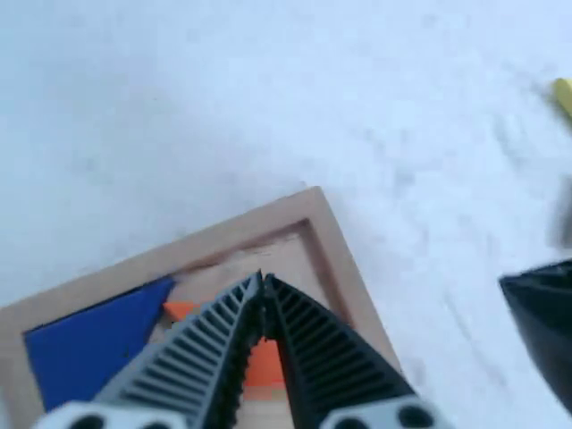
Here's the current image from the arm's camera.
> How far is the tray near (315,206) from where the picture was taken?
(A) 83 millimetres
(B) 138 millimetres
(B)
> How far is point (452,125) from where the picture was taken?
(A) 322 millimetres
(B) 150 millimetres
(B)
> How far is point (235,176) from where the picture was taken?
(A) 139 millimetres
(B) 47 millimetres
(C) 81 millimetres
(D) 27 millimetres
(A)
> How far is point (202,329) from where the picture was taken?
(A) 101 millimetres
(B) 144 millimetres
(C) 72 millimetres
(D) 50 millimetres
(A)
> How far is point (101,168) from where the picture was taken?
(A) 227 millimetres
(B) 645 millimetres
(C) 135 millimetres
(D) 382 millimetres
(C)
